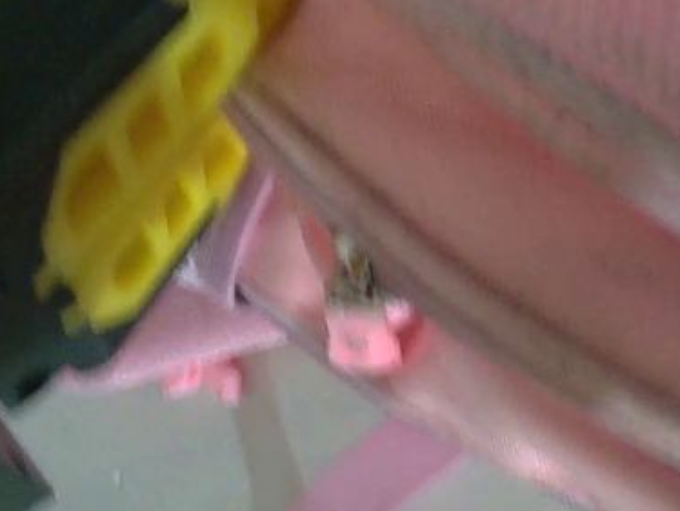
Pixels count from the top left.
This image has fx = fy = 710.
Relative to the camera, the point at (44, 288) sits at a depth of 9.1 centimetres.
The scene depth at the point at (477, 150) is 9.9 centimetres.
The actual distance between the point at (44, 288) and the point at (270, 88) is close to 4.5 centimetres.
